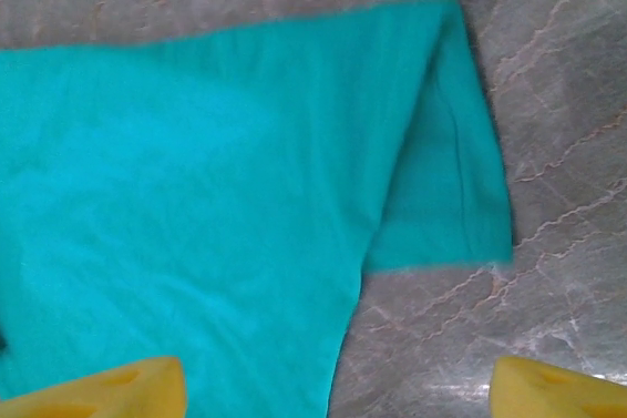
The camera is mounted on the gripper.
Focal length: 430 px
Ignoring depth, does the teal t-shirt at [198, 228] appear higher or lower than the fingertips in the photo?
In the photo, the teal t-shirt at [198, 228] appears higher than the fingertips.
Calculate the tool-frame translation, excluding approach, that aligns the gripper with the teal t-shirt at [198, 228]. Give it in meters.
Move 0.073 m to the left and 0.035 m down.
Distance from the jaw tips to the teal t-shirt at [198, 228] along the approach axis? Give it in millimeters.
Estimated 134 mm.
